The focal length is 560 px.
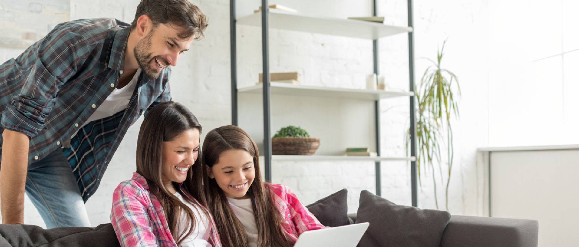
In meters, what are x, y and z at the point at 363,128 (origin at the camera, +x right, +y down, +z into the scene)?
(0.46, 0.03, 3.50)

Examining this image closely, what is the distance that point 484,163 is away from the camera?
4058 millimetres

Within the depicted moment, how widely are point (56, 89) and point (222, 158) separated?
0.53m

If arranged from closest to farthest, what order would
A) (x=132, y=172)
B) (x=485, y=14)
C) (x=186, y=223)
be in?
(x=186, y=223)
(x=132, y=172)
(x=485, y=14)

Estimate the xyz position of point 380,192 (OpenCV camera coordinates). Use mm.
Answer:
(552, 422, 3424)

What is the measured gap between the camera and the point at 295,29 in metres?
3.17

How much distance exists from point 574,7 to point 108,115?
3025 millimetres

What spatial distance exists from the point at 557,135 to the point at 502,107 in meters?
0.49

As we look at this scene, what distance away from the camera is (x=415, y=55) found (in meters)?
3.86

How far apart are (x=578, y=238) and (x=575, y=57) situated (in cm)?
114

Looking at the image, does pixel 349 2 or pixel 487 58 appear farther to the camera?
pixel 487 58

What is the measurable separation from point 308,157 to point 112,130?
1.19 m

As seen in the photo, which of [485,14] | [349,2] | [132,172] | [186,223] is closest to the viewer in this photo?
[186,223]

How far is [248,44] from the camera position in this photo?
3137mm

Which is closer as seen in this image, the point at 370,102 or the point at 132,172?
the point at 132,172

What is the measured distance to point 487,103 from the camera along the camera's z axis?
4.11 m

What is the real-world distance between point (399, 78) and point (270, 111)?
110cm

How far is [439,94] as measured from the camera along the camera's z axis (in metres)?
3.52

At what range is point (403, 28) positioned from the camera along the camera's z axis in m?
3.17

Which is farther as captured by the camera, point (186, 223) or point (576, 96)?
point (576, 96)

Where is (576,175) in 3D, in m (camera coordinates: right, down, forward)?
(1.68, 0.30, 3.31)

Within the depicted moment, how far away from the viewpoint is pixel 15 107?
60.4 inches

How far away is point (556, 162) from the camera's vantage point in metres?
3.44
